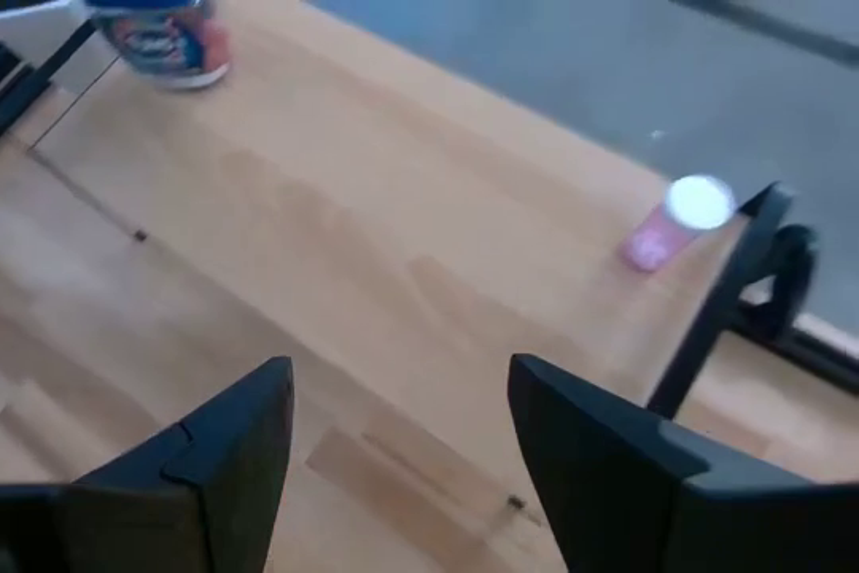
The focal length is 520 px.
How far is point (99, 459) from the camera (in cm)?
42.7
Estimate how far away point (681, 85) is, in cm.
143.1
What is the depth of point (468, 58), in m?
1.53
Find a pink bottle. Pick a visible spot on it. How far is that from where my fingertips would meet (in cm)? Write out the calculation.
Where the fingertips would meet: pixel (410, 375), depth ~ 10.9 cm
Pink bottle: pixel (694, 209), depth ~ 22.3 cm
Ahead = object depth - fingertip depth = 22.3 - 10.9 = 11.4 cm
Right of the fingertips ~ 13.4 cm
Down from the fingertips ~ -5.3 cm
Total distance = sqrt(ahead**2 + right**2 + down**2) = sqrt(11.4**2 + 13.4**2 + (-5.3)**2) = 18.4 cm
